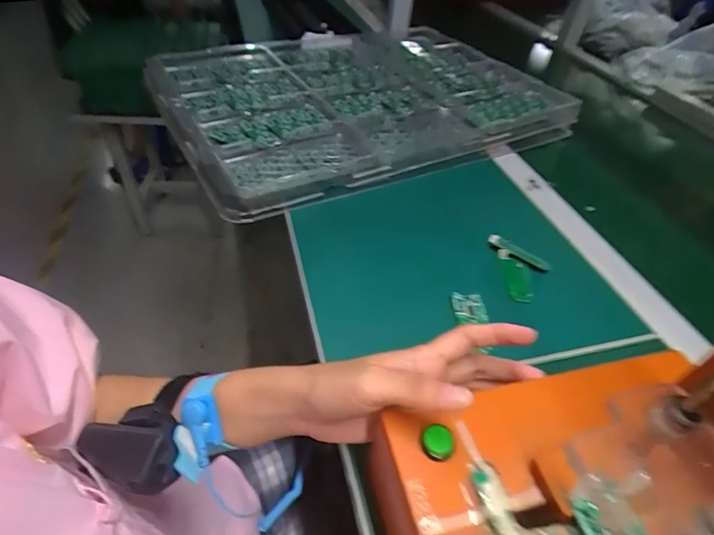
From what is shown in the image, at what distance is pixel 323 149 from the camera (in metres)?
0.536

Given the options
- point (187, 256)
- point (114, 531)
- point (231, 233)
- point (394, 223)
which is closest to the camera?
point (114, 531)

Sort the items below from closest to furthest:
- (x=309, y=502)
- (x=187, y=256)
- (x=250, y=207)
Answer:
(x=250, y=207) < (x=309, y=502) < (x=187, y=256)

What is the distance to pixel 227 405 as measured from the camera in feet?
0.891

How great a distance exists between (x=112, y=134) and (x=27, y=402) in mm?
1421

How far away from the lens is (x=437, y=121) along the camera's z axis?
2.027 feet

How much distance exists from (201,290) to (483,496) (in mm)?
1856

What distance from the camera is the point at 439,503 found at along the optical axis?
0.201m

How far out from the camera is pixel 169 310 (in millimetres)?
1972

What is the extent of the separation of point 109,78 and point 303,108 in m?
0.893

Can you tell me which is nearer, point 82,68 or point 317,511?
point 317,511

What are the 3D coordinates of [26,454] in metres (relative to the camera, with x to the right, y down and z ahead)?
(-0.168, 0.095, 0.216)

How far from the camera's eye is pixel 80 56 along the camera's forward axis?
4.014ft

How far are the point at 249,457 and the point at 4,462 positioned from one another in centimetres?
29.5

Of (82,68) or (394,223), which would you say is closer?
(394,223)

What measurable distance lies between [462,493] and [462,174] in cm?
41.3

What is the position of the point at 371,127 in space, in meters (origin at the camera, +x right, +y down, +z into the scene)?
(0.020, -0.196, 0.592)

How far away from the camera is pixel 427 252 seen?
574 millimetres

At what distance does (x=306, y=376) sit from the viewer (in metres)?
0.254

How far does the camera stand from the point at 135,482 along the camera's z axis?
23.6cm

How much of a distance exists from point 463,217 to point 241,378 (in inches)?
14.59

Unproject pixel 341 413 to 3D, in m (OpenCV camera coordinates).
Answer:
(-0.008, 0.079, 0.231)

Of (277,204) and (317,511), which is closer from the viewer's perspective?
(277,204)
